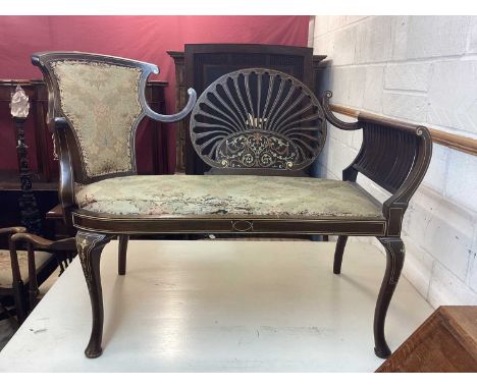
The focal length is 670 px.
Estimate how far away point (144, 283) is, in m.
2.292
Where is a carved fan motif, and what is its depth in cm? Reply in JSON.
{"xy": [258, 122], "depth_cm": 238.5}
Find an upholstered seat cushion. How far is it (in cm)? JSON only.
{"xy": [225, 197], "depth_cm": 194.1}
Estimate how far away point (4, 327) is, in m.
2.857
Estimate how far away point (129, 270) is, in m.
2.398
